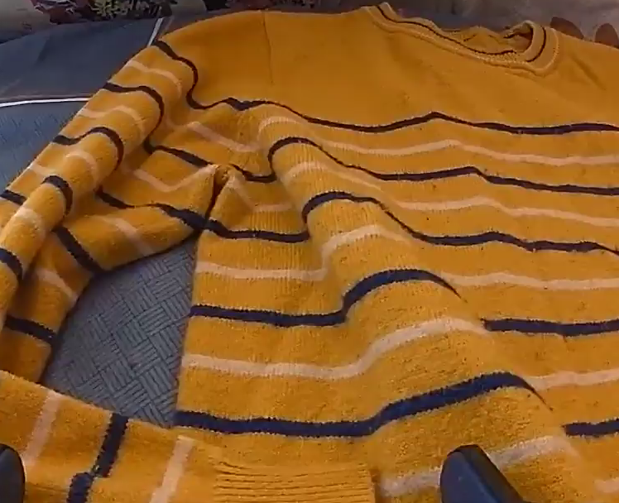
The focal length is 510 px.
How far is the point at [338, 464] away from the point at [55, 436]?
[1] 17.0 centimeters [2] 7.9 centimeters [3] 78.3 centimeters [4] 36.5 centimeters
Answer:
2
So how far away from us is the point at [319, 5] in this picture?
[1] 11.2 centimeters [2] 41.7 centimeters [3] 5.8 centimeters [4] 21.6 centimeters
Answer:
2
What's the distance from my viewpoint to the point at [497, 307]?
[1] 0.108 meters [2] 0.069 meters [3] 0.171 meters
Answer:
3
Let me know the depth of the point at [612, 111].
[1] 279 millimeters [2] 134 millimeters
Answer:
1
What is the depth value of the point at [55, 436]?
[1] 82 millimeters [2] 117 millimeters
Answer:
2
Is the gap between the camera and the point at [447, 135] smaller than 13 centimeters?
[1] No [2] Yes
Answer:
1
